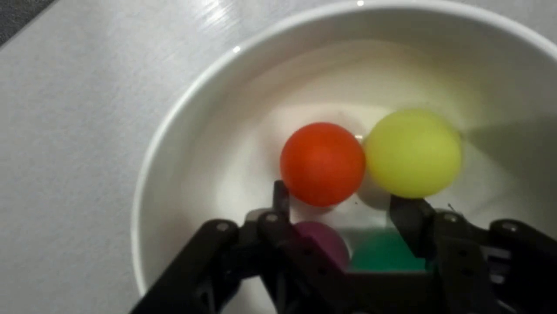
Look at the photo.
> If pixel rows were numbered from the bottom of the photo upward, which of the purple ball @ (312, 229) or the red-orange ball @ (322, 155) would sit on a higher-numbered row?
the red-orange ball
> Dragging a cursor across the photo from the right edge to the left edge, which would it pass first, the red-orange ball @ (322, 155) or the yellow ball @ (412, 145)?
the yellow ball
> If a sideways scanning beam hits the purple ball @ (312, 229) after the yellow ball @ (412, 145), is it travelling toward the right or left?
left
